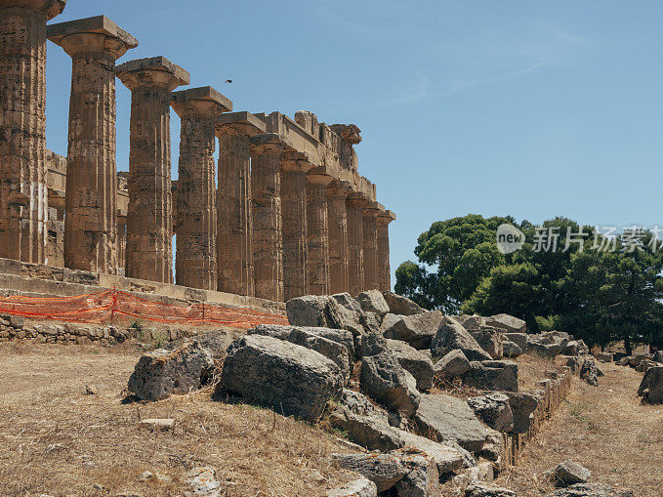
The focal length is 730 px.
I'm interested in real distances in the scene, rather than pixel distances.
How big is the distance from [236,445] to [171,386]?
1518 millimetres

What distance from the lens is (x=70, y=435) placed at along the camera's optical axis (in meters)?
5.77

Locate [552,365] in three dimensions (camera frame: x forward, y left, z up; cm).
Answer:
(2138, -641, -340)

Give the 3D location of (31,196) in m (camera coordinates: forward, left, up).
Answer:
(16.17, 6.66, 1.15)

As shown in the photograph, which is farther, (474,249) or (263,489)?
(474,249)

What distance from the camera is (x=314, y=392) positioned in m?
7.06

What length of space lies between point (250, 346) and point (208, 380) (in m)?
0.76

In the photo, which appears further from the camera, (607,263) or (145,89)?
(607,263)

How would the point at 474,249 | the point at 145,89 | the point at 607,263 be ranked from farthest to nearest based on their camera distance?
the point at 474,249
the point at 607,263
the point at 145,89

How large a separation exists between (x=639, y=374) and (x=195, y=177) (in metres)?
17.9

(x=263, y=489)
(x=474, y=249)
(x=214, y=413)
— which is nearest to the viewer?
(x=263, y=489)

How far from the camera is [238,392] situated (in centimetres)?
728

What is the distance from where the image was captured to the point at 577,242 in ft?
141

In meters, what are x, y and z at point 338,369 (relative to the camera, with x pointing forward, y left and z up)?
(7.51, -0.07, -1.24)

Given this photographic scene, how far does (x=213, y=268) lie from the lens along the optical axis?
22653mm

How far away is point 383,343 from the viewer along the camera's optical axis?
376 inches

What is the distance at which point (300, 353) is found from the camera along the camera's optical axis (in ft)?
24.2

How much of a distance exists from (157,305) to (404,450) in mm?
12394

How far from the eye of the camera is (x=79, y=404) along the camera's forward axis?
23.1ft

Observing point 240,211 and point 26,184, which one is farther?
point 240,211

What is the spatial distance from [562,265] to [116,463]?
39712mm

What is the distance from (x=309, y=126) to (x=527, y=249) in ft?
61.2

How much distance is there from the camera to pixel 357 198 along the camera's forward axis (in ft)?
118
